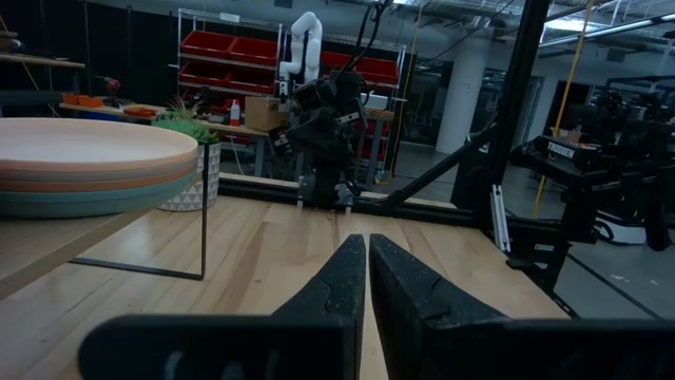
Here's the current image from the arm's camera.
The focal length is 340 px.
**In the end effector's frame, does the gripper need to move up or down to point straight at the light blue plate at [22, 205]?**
Down.

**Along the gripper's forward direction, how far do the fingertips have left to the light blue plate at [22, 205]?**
0.106 m.

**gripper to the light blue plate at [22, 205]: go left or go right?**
Left.

